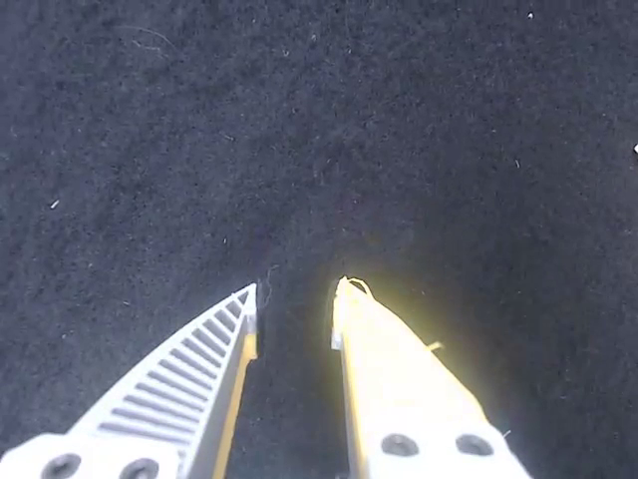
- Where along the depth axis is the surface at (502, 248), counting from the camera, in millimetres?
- 168 millimeters
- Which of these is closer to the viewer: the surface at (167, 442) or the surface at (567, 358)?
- The surface at (167, 442)
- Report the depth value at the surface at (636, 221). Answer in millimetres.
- 176 millimeters
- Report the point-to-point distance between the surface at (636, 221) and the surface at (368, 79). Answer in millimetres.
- 118 millimeters
